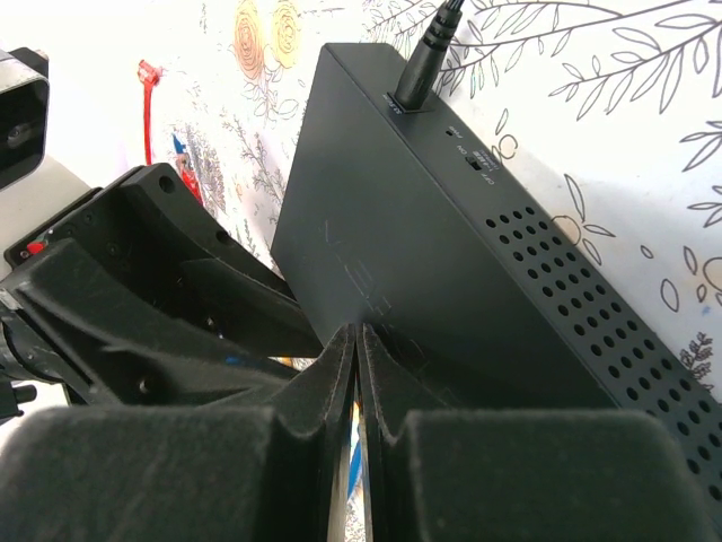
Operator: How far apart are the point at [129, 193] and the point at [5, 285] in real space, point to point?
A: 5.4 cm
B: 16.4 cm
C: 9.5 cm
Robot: A
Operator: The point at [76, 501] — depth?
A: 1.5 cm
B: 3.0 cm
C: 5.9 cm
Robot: B
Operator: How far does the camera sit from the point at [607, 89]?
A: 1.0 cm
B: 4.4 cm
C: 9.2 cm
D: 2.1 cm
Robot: C
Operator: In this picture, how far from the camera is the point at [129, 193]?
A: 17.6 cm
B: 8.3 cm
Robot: A
